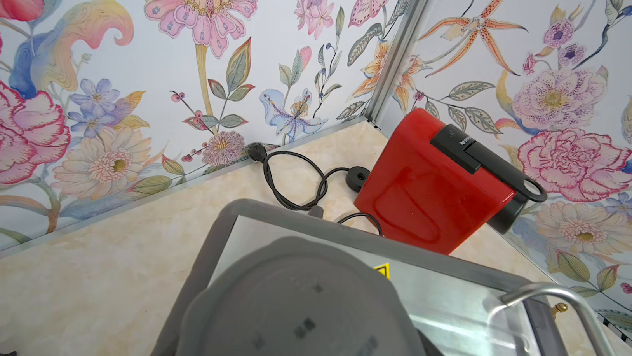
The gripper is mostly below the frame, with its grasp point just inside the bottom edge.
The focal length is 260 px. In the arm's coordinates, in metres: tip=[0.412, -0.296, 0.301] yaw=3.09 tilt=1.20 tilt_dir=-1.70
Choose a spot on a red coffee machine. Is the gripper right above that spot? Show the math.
Red coffee machine: at (441, 186)
Going straight down, the gripper lands at: (302, 345)
Offset right in the picture ≈ 0.238 m
Offset up in the picture ≈ 0.243 m
Picture right, in the arm's axes = (cos(yaw), sin(yaw)) = (cos(3.09), sin(3.09)) = (-0.999, 0.052)
Picture up, in the arm's axes = (-sin(yaw), cos(yaw)) = (-0.052, -0.999)
Move = offset right · picture right + offset up · picture up = 0.238 · (-0.999, 0.052) + 0.243 · (-0.052, -0.999) = (-0.250, -0.230) m
New position = tip + move = (0.412, -0.296) + (-0.250, -0.230) = (0.162, -0.526) m
Length of the move = √((-0.250)² + (-0.230)²) = 0.340 m
Lined up (within 0.02 m)? 0.340 ≥ 0.02, so no
